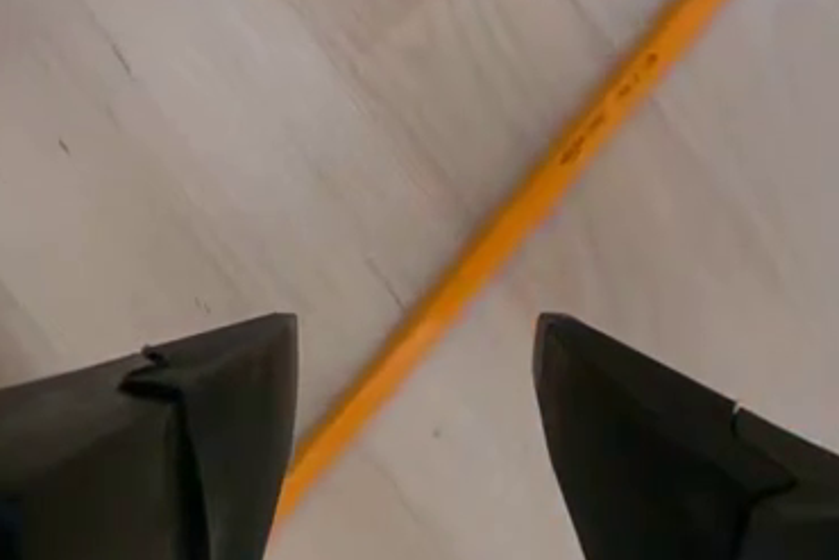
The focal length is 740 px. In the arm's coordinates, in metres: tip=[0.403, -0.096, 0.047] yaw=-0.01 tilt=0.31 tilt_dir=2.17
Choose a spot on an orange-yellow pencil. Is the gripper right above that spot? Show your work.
Orange-yellow pencil: at (577, 148)
Where the gripper would land: (445, 290)
Offset right in the picture ≈ 0.027 m
Offset up in the picture ≈ 0.029 m
Picture right, in the arm's axes = (cos(yaw), sin(yaw)) = (cos(-0.01), sin(-0.01)) = (1.000, -0.010)
Picture up, in the arm's axes = (-sin(yaw), cos(yaw)) = (0.010, 1.000)
Move = offset right × picture right + offset up × picture up = 0.027 × (1.000, -0.010) + 0.029 × (0.010, 1.000) = (0.027, 0.029) m
Goal = tip + move = (0.403, -0.096) + (0.027, 0.029) = (0.430, -0.067) m
Distance to move = √(0.027² + 0.029²) = 0.040 m
Lined up (within 0.02 m)? 0.040 ≥ 0.02, so no
